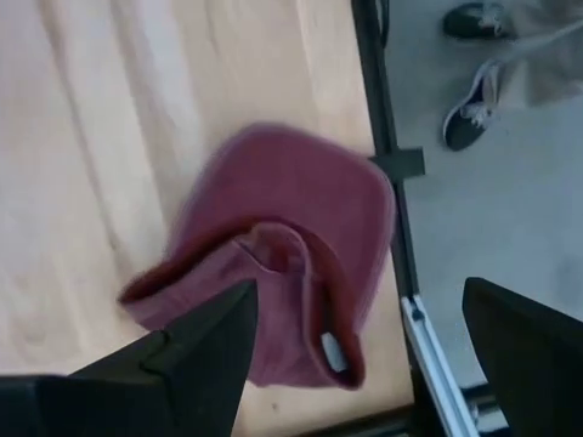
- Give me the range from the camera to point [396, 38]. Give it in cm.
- Depth: 105.3 cm.
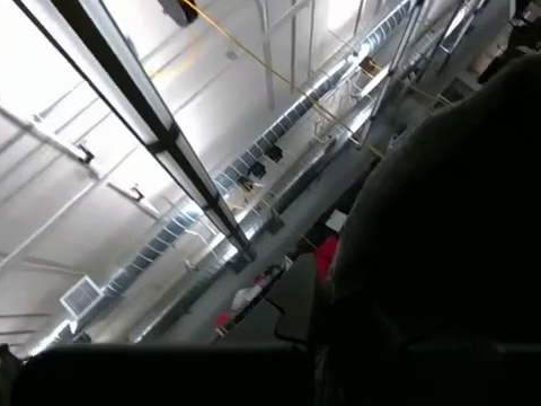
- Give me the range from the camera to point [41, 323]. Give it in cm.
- Depth: 362.6 cm.
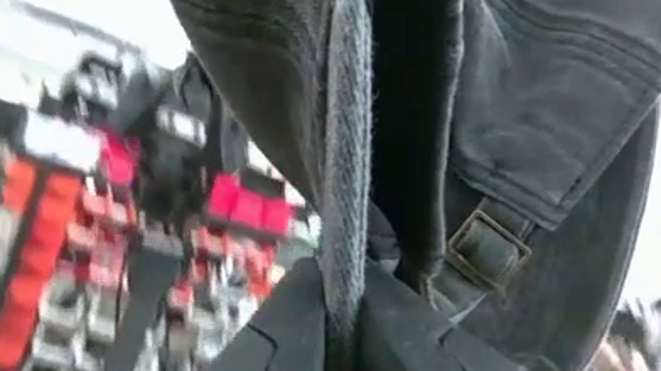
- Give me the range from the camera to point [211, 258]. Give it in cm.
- Depth: 221.6 cm.
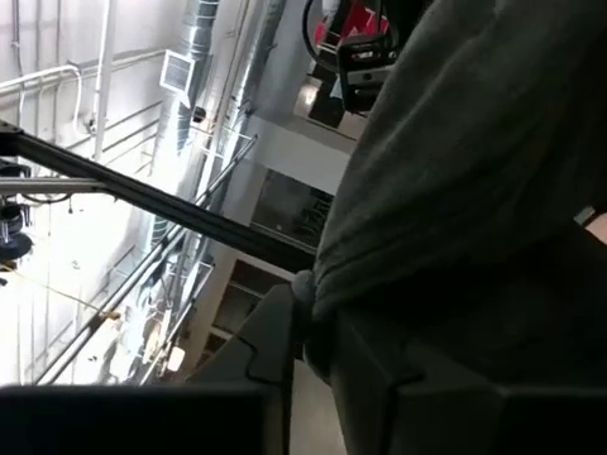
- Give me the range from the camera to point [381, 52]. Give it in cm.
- Depth: 31.3 cm.
